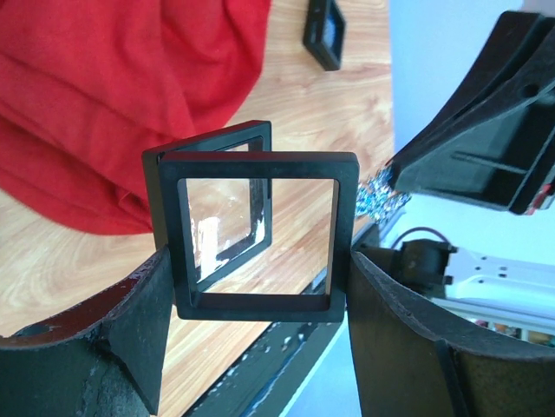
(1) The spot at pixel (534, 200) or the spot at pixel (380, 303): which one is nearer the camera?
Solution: the spot at pixel (380, 303)
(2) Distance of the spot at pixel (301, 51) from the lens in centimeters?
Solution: approximately 44.8cm
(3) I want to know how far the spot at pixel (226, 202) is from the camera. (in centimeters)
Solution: approximately 13.4cm
